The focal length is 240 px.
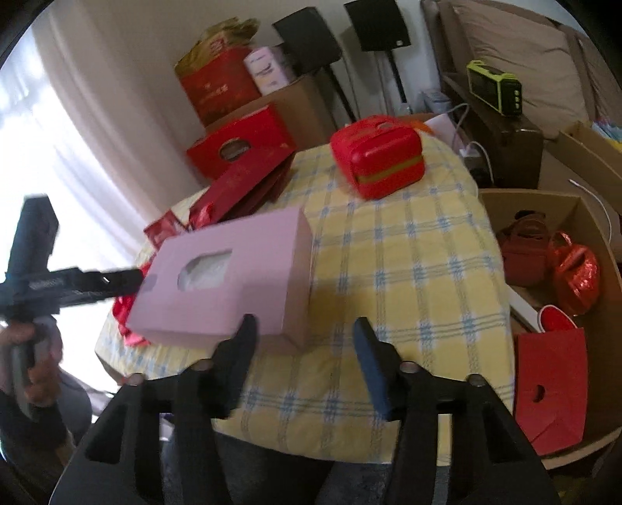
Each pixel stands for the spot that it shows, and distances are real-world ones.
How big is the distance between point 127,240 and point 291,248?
59.1cm

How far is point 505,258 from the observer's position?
0.249 metres

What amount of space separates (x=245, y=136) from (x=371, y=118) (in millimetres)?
512

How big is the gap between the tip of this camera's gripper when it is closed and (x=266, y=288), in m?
0.039

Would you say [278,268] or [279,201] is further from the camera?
[279,201]

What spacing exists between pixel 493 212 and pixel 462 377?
334 millimetres

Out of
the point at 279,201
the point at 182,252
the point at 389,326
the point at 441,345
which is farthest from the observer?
the point at 279,201

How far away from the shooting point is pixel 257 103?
60.8 cm

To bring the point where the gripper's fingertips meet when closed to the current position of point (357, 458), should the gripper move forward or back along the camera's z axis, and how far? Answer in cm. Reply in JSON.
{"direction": "back", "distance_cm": 3.2}

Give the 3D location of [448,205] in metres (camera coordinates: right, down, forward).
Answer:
(0.129, -0.046, 0.183)

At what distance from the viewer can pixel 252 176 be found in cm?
29.9

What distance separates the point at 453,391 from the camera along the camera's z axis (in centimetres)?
6.2

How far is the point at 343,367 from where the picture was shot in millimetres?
138

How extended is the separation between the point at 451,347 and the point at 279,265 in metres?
0.124

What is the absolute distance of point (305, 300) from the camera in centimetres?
17.3

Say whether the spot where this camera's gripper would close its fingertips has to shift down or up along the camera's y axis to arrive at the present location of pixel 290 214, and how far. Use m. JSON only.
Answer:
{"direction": "up", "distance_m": 0.071}

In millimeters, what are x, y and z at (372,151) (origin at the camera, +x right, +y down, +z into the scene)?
(60, -94, 193)

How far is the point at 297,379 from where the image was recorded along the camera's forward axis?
14.4cm

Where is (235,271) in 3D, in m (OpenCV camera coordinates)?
(-0.052, 0.011, 0.173)

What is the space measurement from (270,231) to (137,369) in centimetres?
23.2

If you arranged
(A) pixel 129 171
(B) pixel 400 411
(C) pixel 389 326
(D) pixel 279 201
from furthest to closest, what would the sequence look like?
(A) pixel 129 171, (D) pixel 279 201, (C) pixel 389 326, (B) pixel 400 411

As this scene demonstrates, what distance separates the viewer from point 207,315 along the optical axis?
0.510 feet

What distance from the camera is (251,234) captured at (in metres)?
0.193

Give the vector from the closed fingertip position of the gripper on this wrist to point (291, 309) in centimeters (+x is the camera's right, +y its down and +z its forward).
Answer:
(-1.0, -0.3, 1.7)

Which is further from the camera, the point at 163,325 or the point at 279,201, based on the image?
the point at 279,201

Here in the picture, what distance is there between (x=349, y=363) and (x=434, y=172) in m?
0.208

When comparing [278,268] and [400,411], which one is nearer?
[400,411]
